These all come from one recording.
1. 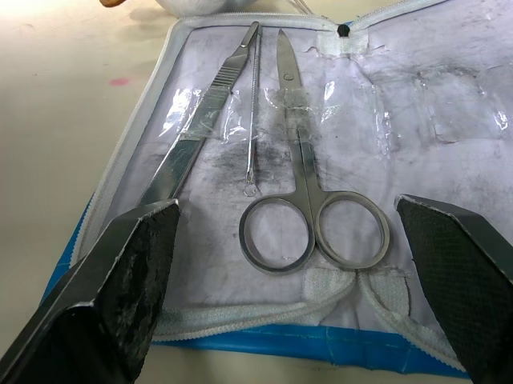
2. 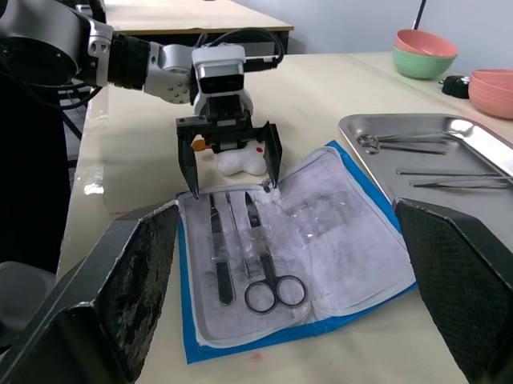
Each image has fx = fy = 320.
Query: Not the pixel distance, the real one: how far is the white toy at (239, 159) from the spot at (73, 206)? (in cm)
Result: 16.4 centimetres
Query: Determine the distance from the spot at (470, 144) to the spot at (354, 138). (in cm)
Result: 17.3 centimetres
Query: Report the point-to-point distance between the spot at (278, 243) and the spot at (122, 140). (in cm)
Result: 23.7 centimetres
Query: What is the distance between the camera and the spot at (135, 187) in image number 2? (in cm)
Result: 30.6 centimetres
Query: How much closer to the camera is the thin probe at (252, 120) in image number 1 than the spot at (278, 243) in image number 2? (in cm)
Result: 12.6 centimetres
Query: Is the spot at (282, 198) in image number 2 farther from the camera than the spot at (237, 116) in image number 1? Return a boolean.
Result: true
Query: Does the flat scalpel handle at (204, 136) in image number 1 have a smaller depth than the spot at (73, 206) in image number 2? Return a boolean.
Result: true
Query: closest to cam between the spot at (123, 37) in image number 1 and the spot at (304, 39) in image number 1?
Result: the spot at (304, 39) in image number 1
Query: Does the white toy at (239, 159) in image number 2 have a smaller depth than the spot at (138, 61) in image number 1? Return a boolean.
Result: false
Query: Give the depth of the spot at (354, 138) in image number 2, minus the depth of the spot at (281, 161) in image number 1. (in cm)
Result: 27.9 centimetres
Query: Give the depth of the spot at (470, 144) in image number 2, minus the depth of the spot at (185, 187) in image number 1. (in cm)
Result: 31.7 centimetres
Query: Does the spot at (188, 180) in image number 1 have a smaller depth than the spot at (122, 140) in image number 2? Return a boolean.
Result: true
